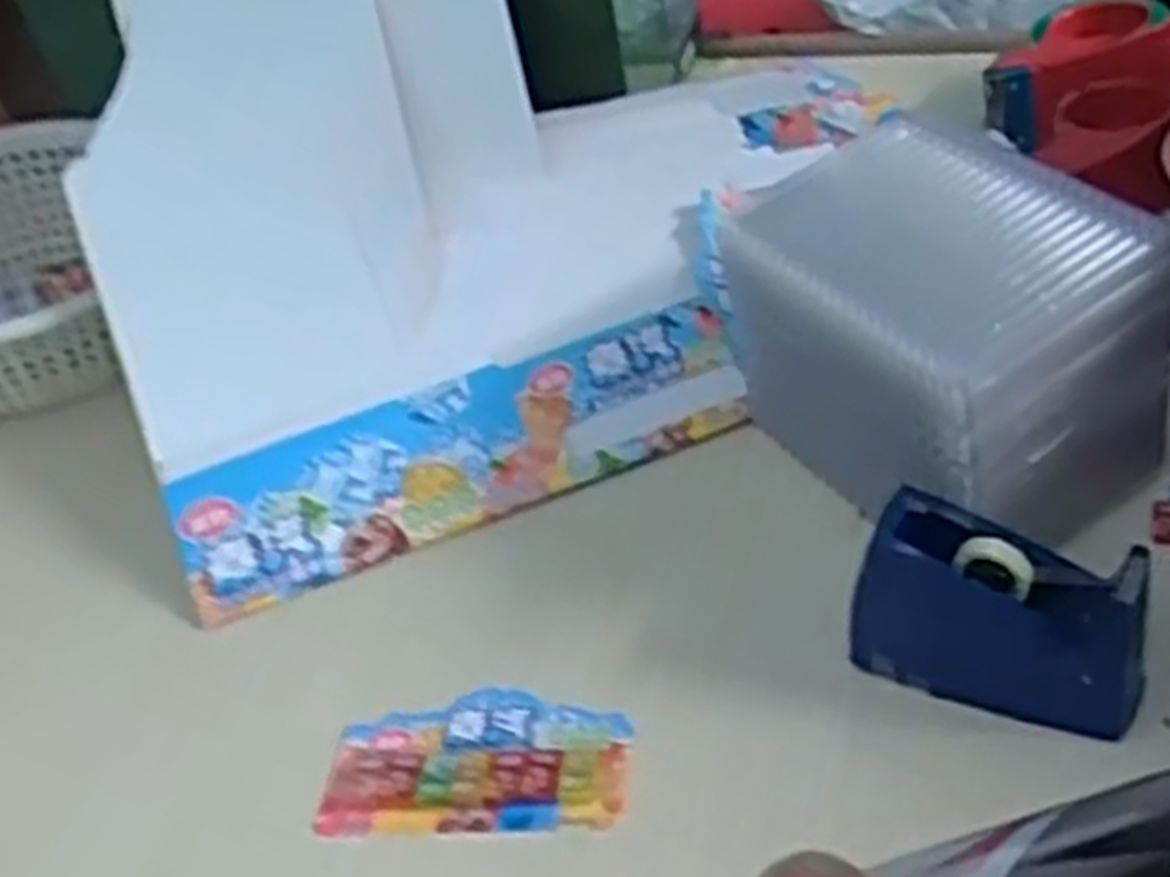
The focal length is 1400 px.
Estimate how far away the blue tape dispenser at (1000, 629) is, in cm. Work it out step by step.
Edges: (857, 576), (1144, 649)
Real span: about 14.0 cm
Span in pixels = sqrt((1144 - 857)^2 + (649 - 576)^2) = 296 px
Distance from the camera = focal length * real span / span in pixels = 1400 * 14.0 / 296 = 66.2 cm
